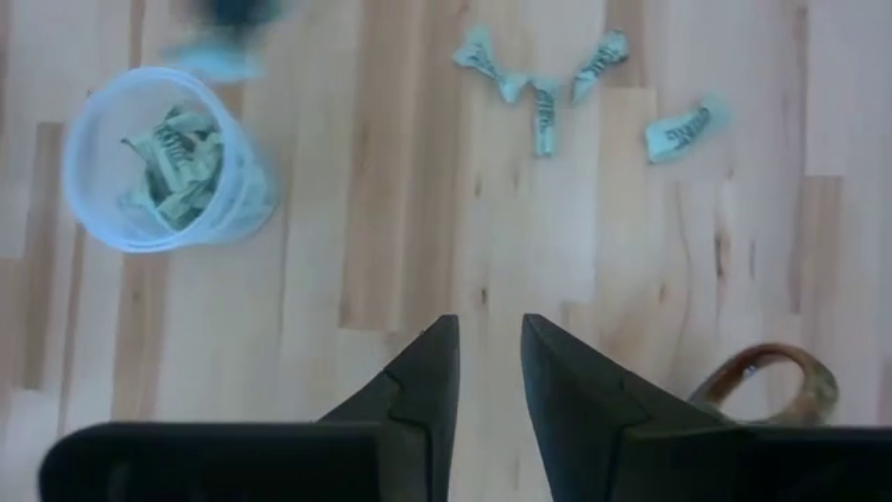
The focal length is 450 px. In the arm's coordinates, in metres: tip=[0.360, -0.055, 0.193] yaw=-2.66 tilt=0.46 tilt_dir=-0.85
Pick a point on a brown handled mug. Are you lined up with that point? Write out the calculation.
Brown handled mug: at (765, 386)
Going straight down, the gripper lands at: (495, 305)
Offset right in the picture ≈ 0.174 m
Offset up in the picture ≈ -0.051 m
Picture right, in the arm's axes = (cos(yaw), sin(yaw)) = (cos(-2.66), sin(-2.66)) = (-0.886, -0.463)
Picture up, in the arm's axes = (-sin(yaw), cos(yaw)) = (0.463, -0.886)
Move = offset right · picture right + offset up · picture up = 0.174 · (-0.886, -0.463) + (-0.051) · (0.463, -0.886) = (-0.178, -0.035) m
Target = tip + move = (0.360, -0.055) + (-0.178, -0.035) = (0.182, -0.090) m
Distance to move = √((-0.178)² + (-0.035)²) = 0.181 m
Lined up (within 0.02 m)? 0.181 ≥ 0.02, so no
